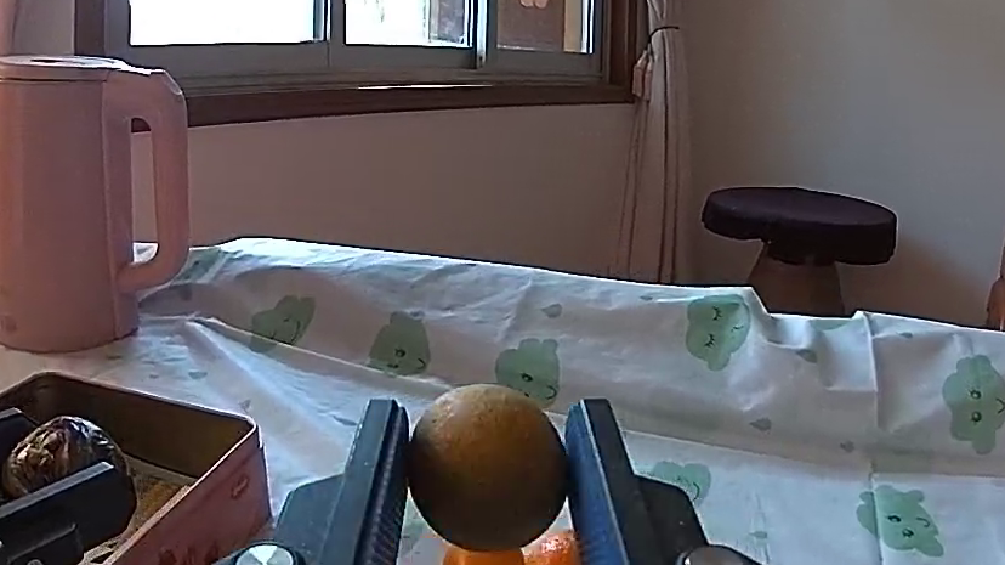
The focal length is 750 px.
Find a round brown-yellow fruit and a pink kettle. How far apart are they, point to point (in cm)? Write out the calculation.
Round brown-yellow fruit: at (487, 457), depth ≈ 10.9 cm
Pink kettle: at (62, 282), depth ≈ 49.1 cm
Offset across the image ≈ 31.1 cm
Depth offset = 49.1 − 10.9 = 38.2 cm
Total distance = √(offset across the image² + depth offset²) = √(31.1² + 38.2²) = 49.3 cm
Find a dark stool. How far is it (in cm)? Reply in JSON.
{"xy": [805, 232], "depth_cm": 191.4}
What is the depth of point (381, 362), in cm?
49.6
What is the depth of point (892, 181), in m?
2.200
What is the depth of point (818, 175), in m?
2.366
